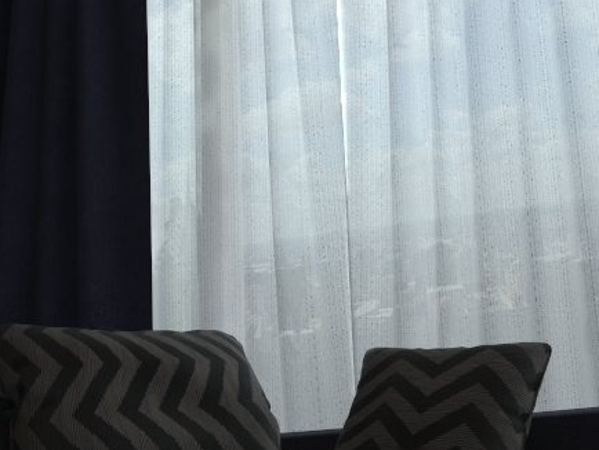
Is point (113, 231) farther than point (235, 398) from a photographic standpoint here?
Yes

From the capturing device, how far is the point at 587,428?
2.33 meters

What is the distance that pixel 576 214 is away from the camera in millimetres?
3033

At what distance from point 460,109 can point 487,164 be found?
214 mm

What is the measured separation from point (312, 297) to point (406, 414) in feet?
3.54

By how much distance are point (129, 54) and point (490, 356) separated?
178 cm

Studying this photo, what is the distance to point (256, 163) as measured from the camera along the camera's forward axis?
354 cm

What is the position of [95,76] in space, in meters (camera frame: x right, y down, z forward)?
(-0.62, -0.45, 3.76)

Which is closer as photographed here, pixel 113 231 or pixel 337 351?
pixel 337 351

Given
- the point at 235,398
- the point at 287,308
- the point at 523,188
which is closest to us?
the point at 235,398

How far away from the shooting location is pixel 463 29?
3314 millimetres

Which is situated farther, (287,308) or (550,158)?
(287,308)

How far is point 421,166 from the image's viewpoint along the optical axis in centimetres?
331

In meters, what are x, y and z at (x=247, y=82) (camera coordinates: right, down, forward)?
(-0.15, -0.42, 3.58)

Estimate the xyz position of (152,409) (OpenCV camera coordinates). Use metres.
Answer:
(-0.27, 0.34, 2.41)

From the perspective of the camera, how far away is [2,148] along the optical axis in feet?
12.6

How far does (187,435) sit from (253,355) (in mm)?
1035

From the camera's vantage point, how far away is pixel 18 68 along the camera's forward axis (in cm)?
387

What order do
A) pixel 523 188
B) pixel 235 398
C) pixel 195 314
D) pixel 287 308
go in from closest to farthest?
pixel 235 398, pixel 523 188, pixel 287 308, pixel 195 314

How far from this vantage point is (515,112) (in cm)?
318

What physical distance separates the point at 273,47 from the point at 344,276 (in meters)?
0.70

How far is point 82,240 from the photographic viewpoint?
12.0ft

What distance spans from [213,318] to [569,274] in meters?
1.01
